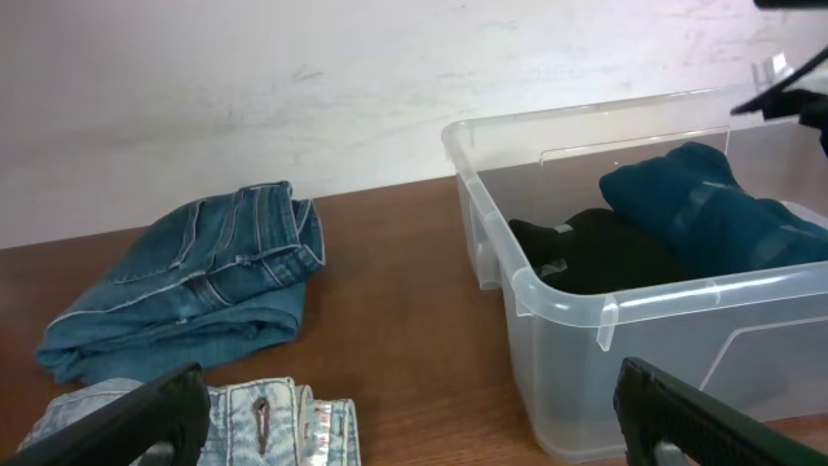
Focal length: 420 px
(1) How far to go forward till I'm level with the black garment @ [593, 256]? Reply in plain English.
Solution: The black garment @ [593, 256]: 20.2cm.
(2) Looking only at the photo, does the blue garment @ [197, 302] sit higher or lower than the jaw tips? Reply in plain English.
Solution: The blue garment @ [197, 302] is higher in the photo.
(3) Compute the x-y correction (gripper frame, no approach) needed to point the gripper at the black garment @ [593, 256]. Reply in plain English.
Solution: The gripper should go 13.2cm to the right and 8.0cm down.
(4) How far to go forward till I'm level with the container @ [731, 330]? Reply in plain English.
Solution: The container @ [731, 330]: 8.0cm.
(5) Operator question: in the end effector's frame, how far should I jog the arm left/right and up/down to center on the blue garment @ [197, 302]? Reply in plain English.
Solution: To center the blue garment @ [197, 302] on the tool axis, the gripper moves 17.8cm to the left and 12.8cm down.
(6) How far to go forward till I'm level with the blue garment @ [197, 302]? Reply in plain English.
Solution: The blue garment @ [197, 302]: 21.1cm.
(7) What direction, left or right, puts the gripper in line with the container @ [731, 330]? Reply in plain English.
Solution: Hmm, right.
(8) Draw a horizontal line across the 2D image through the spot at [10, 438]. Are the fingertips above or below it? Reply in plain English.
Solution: The fingertips appear above the spot at [10, 438] in the 2D image.
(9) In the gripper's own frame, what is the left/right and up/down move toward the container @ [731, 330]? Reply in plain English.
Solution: The sideways and vertical offset from the gripper's axis to the container @ [731, 330] is 14.4cm to the right and 5.0cm down.
